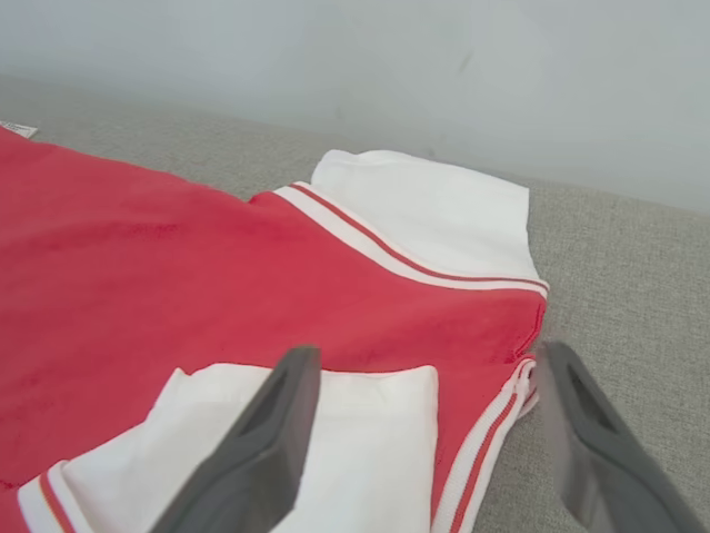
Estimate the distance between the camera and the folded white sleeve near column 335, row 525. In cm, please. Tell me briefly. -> Looks like 17.5 centimeters.
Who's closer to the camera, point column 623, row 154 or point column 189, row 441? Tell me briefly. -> Point column 189, row 441, by the look of it.
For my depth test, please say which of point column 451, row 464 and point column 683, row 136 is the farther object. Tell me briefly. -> Point column 683, row 136 is farther.
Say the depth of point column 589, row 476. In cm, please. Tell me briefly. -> Point column 589, row 476 sits about 7.2 centimeters away.
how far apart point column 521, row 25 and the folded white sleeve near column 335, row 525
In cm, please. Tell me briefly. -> 38.6 centimeters
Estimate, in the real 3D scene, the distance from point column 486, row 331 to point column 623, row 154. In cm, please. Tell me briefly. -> Around 29.9 centimeters, point to point.
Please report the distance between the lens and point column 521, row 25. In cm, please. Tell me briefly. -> About 42.0 centimeters from the camera.
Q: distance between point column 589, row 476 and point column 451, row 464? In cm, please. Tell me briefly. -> I'd say 11.9 centimeters.
